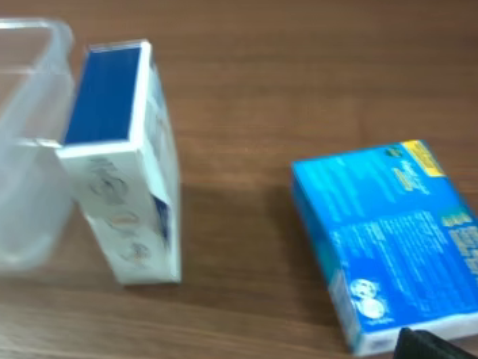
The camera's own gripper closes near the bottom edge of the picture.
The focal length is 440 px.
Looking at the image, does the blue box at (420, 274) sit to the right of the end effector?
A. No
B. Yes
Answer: B.
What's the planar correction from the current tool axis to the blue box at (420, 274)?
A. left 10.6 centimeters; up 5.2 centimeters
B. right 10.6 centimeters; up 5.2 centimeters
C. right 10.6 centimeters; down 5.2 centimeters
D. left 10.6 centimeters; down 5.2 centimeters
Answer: C.
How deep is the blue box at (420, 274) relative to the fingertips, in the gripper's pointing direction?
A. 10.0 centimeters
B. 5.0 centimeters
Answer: A.
